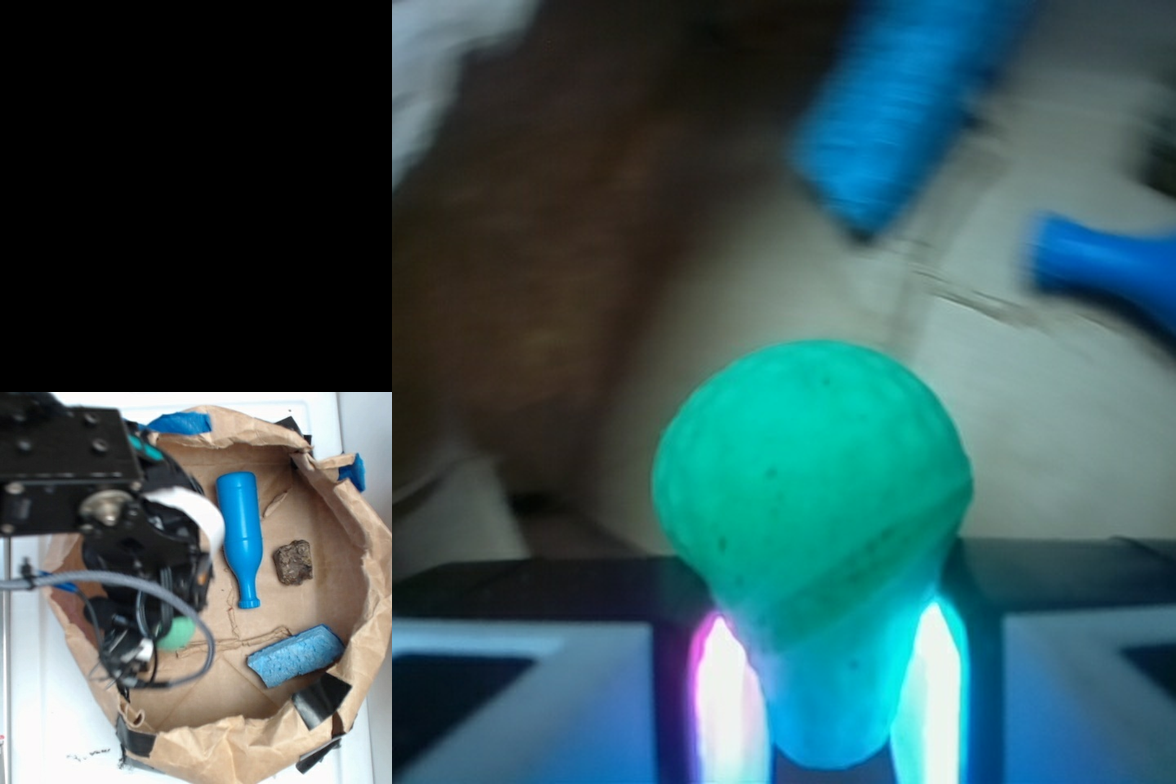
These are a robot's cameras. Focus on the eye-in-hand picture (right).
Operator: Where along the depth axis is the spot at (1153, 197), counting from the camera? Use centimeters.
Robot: 13.3 centimetres
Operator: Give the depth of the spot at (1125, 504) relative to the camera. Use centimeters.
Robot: 12.5 centimetres
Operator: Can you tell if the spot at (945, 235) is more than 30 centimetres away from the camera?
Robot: nope
